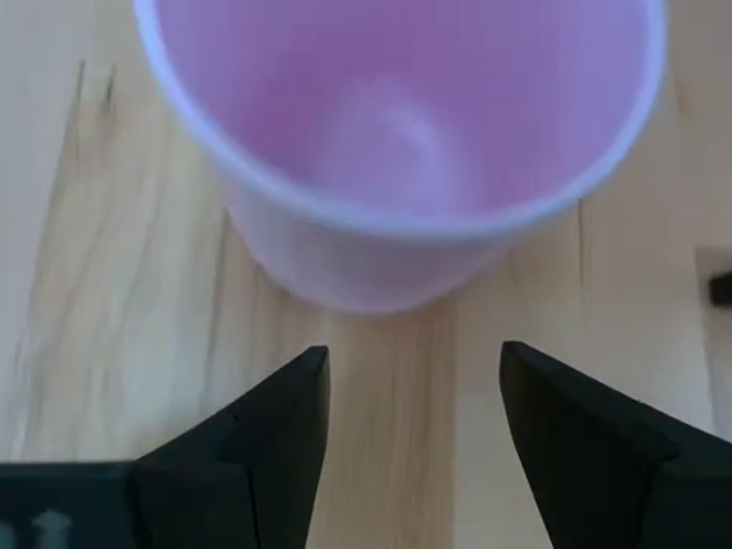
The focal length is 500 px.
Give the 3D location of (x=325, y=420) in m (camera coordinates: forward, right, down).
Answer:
(0.098, -0.008, 0.029)

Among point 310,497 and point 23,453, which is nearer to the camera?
point 310,497

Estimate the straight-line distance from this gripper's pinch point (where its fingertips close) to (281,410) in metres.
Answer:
0.043

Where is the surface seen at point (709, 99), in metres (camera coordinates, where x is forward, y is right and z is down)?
(0.192, 0.135, -0.069)

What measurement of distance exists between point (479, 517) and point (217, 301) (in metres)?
0.103

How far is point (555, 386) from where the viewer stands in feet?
0.267

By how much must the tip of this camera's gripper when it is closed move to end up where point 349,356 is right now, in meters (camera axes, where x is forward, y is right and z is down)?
(0.044, -0.016, 0.005)

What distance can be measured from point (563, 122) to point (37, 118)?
0.529 feet

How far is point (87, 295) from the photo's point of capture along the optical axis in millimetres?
150

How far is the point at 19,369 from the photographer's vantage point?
0.143m

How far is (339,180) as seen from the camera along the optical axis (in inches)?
6.37

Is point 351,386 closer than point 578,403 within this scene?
No

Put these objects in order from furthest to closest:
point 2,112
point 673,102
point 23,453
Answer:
point 673,102, point 2,112, point 23,453

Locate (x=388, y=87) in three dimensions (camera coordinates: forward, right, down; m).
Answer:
(0.163, 0.007, -0.061)

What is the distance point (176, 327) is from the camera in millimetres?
150

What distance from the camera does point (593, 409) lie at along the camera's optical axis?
0.072 meters

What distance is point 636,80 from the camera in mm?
80

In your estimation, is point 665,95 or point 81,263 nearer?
point 81,263

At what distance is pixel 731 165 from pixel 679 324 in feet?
0.225

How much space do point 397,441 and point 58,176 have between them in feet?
0.446

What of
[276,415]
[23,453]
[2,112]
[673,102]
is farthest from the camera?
[673,102]

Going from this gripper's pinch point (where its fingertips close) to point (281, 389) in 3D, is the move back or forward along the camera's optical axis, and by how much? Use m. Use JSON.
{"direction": "back", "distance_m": 0.028}

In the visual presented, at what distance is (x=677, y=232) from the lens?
17.6 cm

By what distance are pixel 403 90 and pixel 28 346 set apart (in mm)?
140

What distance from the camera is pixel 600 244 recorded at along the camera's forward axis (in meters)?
0.172

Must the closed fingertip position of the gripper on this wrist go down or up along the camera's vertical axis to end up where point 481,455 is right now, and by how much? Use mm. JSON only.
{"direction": "down", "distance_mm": 35}
